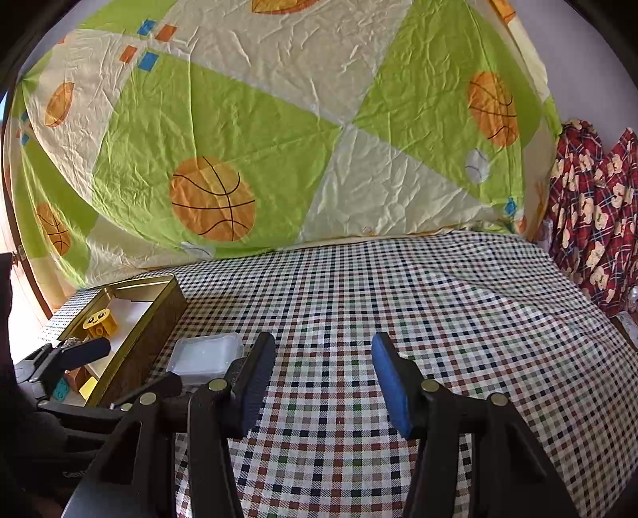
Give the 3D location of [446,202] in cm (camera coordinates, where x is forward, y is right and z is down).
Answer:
(39.5, 22.7, -13.2)

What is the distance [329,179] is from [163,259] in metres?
0.382

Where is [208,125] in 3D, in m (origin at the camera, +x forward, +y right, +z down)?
(0.308, -0.181, -0.238)

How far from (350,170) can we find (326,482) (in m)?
0.395

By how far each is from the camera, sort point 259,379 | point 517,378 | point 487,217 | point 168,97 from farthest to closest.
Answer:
1. point 487,217
2. point 168,97
3. point 517,378
4. point 259,379

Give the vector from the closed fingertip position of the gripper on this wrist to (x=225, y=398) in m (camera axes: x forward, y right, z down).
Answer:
(-0.058, -0.034, 0.005)

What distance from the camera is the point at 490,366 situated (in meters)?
0.180

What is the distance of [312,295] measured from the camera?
0.328 metres

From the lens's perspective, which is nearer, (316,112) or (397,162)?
(316,112)

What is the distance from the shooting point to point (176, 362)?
20.6cm

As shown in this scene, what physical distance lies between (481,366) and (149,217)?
0.549 meters

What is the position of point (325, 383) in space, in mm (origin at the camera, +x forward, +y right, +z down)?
(204, 3, 97)

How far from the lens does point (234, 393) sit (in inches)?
2.88

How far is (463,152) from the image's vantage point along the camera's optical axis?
1.147 ft

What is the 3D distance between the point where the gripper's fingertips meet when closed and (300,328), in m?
0.148

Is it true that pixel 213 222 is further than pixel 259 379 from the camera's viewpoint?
Yes

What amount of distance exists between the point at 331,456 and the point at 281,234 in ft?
1.135

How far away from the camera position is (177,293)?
12.49 inches

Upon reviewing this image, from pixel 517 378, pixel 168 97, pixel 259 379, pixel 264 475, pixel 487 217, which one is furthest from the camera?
pixel 487 217

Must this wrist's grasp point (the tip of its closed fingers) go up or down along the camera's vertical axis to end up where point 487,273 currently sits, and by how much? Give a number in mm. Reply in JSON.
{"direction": "up", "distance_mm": 37}

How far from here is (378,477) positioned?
122 mm

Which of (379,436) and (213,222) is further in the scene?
(213,222)

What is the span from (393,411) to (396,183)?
15.01 inches

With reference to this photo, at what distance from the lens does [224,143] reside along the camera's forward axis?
32.7cm

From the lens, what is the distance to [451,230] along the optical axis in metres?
0.421

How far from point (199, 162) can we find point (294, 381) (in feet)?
1.166

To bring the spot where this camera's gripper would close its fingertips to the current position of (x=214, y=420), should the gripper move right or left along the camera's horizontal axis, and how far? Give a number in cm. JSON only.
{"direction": "left", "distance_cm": 3.3}
